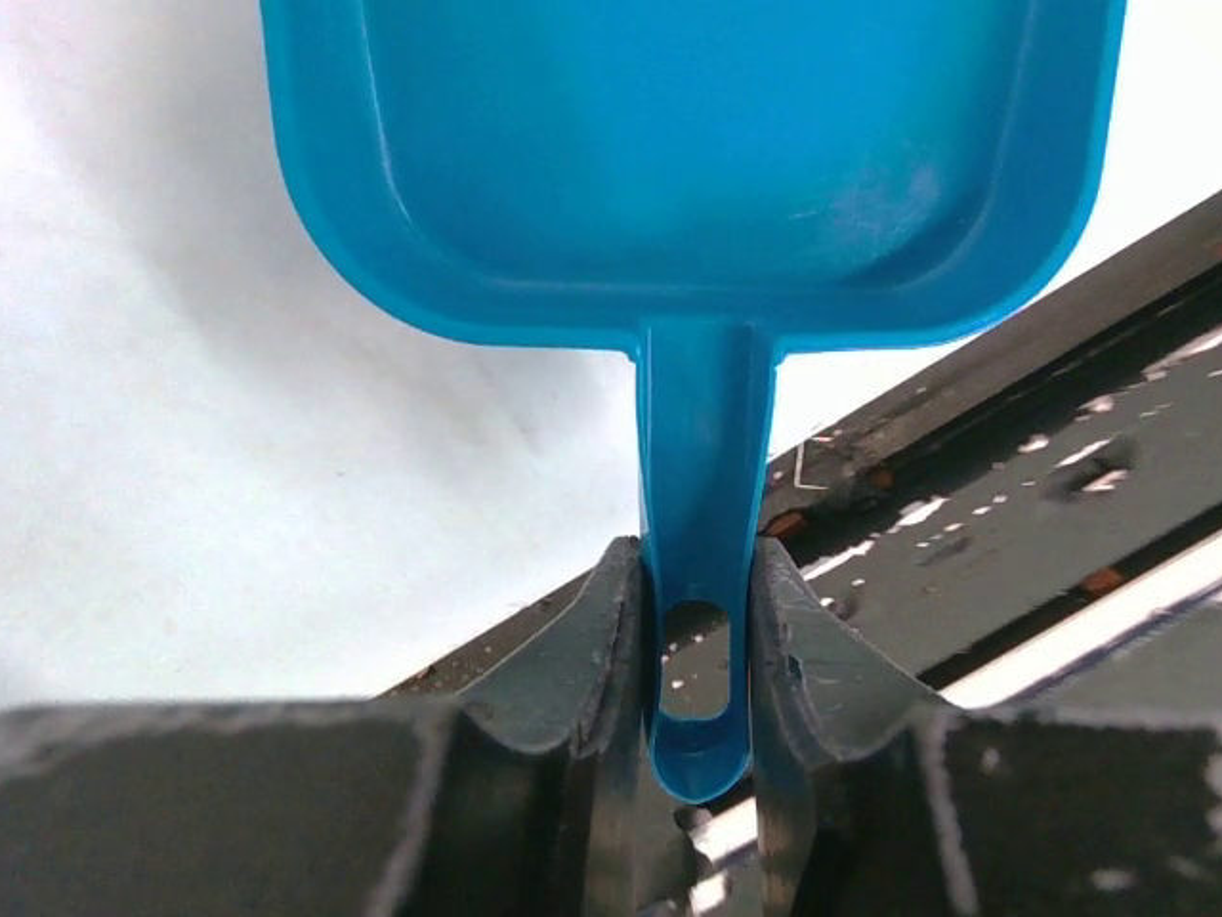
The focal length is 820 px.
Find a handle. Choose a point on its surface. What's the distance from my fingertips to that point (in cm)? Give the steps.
Where the fingertips would meet: pixel (707, 559), depth ≈ 14.9 cm
Handle: pixel (703, 362), depth ≈ 11.9 cm
Forward = object depth - fingertip depth = 11.9 - 14.9 = -3.0 cm
Right of the fingertips ≈ 0.0 cm
Down from the fingertips ≈ -3.2 cm
Distance = √(forward² + right² + down²) = √((-3.0)² + 0.0² + (-3.2)²) = 4.4 cm
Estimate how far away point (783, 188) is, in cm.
13.1
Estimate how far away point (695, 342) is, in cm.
11.8
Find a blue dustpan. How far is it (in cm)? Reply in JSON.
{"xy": [697, 186], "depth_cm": 13.1}
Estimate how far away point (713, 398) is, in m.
0.12
